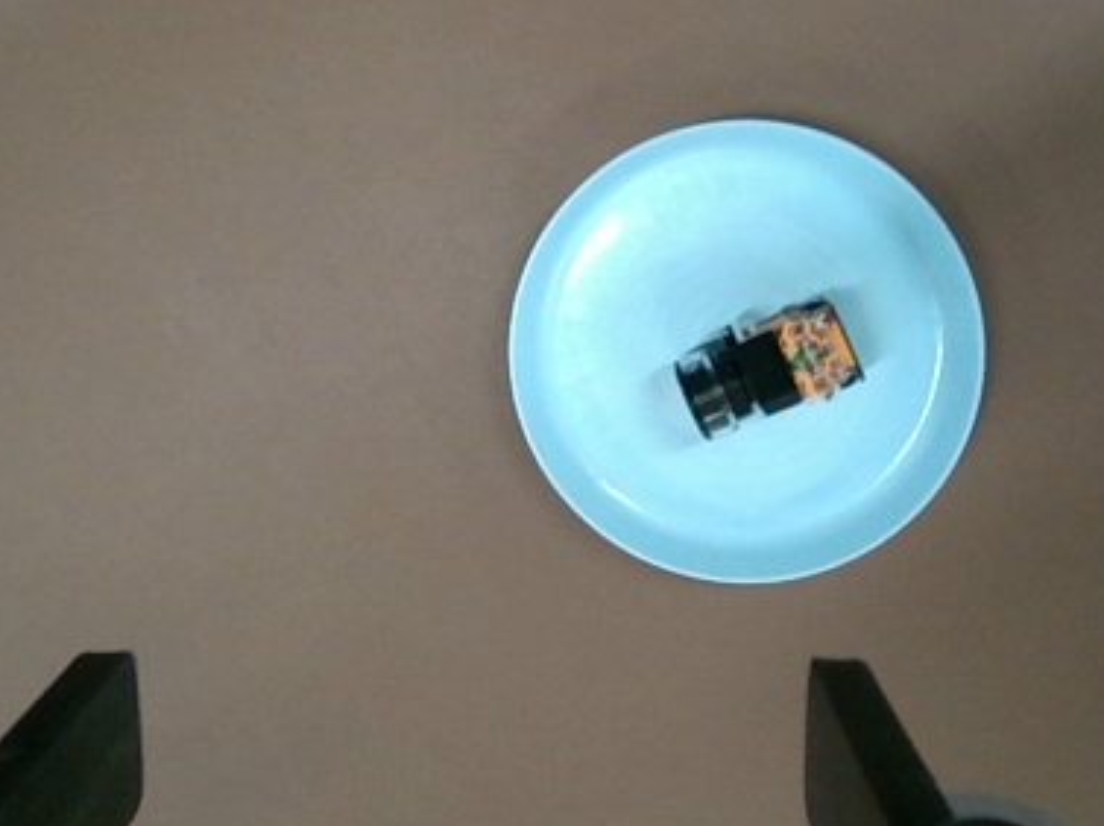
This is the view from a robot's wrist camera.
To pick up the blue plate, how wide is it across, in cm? 18.5 cm
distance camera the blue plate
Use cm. 45.4 cm
